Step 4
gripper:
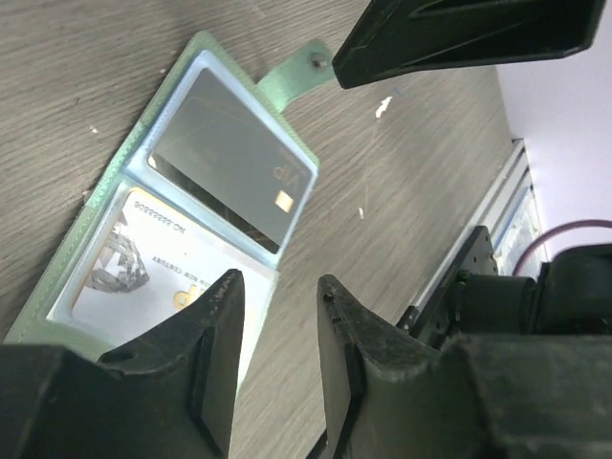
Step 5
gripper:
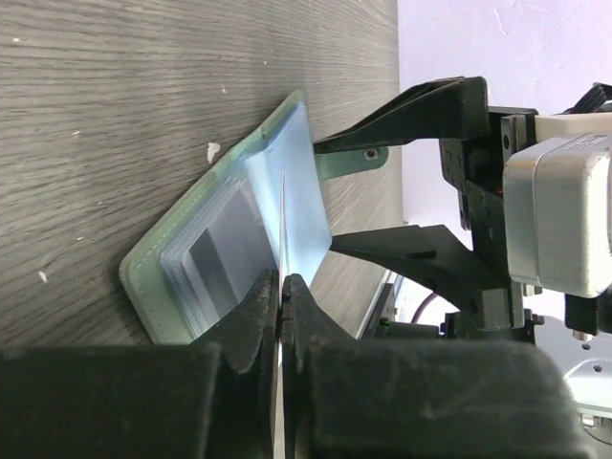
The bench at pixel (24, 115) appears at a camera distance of 3.5 in.
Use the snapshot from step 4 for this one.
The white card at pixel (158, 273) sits 6.7 in from the camera.
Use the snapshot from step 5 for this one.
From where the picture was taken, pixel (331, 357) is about 1.3 in away.
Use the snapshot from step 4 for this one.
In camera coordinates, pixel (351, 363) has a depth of 3.0 in.
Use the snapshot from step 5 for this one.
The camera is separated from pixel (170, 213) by 5.4 in.
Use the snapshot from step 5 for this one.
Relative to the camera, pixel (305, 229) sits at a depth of 9.0 in.
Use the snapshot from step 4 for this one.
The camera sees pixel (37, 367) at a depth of 1.3 in.
